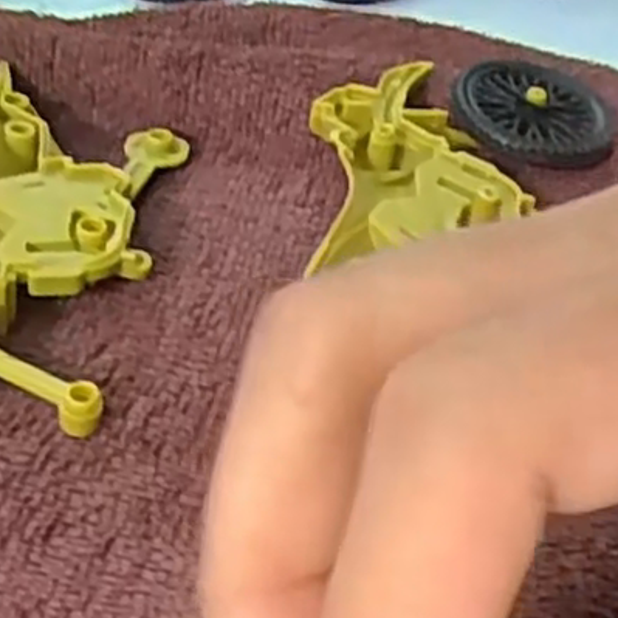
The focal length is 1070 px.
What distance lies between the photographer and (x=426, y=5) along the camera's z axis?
33.3 centimetres

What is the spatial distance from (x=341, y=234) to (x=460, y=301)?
10.4 cm

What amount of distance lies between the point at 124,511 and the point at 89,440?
16 millimetres

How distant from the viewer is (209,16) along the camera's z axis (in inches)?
10.84

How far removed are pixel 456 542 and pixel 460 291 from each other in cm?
2.8

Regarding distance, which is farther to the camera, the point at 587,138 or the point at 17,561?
the point at 587,138

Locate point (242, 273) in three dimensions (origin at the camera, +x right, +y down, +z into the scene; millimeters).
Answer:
(-14, -7, 220)

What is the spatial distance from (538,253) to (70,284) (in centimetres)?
11.2

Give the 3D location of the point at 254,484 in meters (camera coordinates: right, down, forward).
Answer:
(-0.005, 0.018, 0.107)

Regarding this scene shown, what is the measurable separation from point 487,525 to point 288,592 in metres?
0.026

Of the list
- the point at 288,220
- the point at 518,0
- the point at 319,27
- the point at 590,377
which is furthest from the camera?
the point at 518,0

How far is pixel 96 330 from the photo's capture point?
0.667ft

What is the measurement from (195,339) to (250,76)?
80 mm

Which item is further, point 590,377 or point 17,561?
point 17,561

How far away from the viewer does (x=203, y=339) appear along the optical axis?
20.3cm

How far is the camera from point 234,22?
0.281 m

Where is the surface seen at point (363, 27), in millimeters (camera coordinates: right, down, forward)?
(15, -76, 287)

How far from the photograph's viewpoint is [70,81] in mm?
255

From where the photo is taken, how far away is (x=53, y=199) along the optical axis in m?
0.221

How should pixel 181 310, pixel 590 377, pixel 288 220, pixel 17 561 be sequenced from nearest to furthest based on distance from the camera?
pixel 590 377 < pixel 17 561 < pixel 181 310 < pixel 288 220

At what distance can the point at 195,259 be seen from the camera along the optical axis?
0.221 m

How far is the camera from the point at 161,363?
19.8 cm

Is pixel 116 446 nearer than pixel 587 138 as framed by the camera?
Yes
